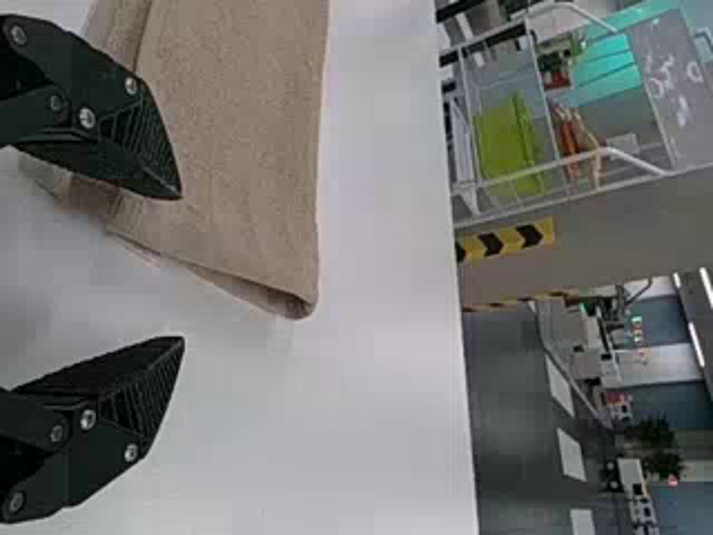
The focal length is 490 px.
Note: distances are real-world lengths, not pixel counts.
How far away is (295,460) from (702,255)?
2.77 meters

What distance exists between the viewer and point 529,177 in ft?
5.84

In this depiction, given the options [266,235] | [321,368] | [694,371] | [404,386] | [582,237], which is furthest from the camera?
[694,371]

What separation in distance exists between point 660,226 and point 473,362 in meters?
1.70

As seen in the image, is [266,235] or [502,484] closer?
[266,235]

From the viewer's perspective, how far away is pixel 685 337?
11711mm

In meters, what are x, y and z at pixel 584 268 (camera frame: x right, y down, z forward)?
(1.224, 0.006, 2.589)

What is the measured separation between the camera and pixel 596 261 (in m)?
2.52

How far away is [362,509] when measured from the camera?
14.37 inches

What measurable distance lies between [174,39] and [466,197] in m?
2.15

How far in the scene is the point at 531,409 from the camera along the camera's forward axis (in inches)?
196.03

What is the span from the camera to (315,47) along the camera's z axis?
0.42 metres

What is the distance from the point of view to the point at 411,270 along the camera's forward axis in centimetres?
54.9

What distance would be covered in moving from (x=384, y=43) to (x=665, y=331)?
45.098 ft

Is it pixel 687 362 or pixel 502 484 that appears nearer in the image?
pixel 502 484

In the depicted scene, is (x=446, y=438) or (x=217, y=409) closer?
(x=217, y=409)

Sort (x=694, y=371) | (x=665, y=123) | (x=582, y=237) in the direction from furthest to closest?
(x=694, y=371) > (x=582, y=237) > (x=665, y=123)

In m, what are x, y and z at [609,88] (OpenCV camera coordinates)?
(1.259, -0.894, 2.392)

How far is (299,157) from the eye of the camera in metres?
0.36

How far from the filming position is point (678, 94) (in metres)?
1.76

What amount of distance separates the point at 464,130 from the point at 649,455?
41.773 ft

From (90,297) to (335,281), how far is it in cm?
21.6

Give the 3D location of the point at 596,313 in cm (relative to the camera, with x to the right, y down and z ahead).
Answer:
(456.1, 87.0, 919.5)
